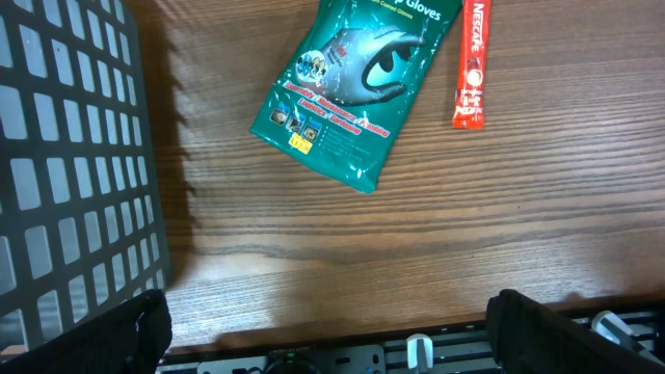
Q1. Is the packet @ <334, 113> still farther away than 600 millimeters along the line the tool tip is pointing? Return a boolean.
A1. false

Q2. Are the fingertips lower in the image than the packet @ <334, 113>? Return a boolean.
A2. true

